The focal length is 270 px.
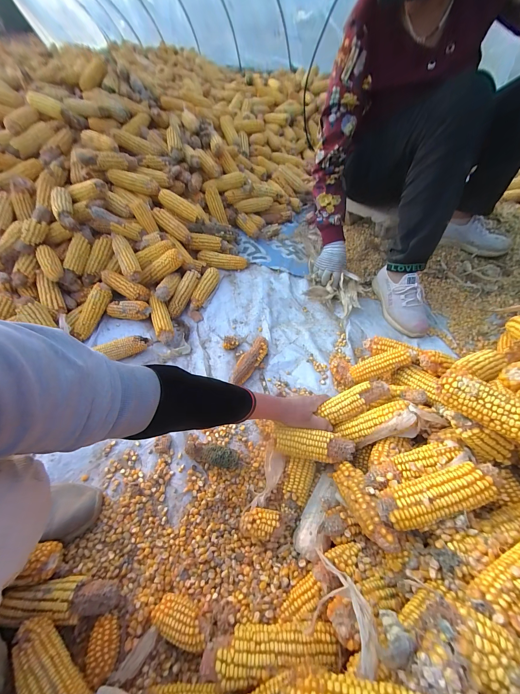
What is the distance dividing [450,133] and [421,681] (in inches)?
32.22

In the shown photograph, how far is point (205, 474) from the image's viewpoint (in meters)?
0.52

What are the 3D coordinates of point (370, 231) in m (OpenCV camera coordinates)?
(0.431, -0.450, 1.039)

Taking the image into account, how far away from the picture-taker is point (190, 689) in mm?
317

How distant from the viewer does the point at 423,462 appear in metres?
0.38

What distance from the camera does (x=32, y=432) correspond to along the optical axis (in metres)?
0.20

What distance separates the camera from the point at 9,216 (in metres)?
0.83

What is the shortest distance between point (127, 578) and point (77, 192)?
1.02m

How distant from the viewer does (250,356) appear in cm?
67.0

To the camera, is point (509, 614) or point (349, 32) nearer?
point (509, 614)

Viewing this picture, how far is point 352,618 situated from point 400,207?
0.79 meters

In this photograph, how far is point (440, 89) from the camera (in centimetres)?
56.7

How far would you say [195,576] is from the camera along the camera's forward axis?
42.4 centimetres

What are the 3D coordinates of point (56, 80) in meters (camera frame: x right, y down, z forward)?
(-0.895, -1.168, 1.173)

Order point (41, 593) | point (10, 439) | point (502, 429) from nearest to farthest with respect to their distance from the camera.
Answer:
point (10, 439), point (502, 429), point (41, 593)

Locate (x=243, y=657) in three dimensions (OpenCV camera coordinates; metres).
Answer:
(-0.019, 0.357, 0.308)

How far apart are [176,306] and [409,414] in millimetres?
666

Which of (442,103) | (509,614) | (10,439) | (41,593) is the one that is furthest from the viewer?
(442,103)

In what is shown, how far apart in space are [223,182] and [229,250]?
0.31 m

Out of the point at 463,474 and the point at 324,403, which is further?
the point at 324,403

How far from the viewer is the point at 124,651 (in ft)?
1.20

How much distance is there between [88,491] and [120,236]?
27.21 inches

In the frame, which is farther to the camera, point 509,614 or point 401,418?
point 401,418
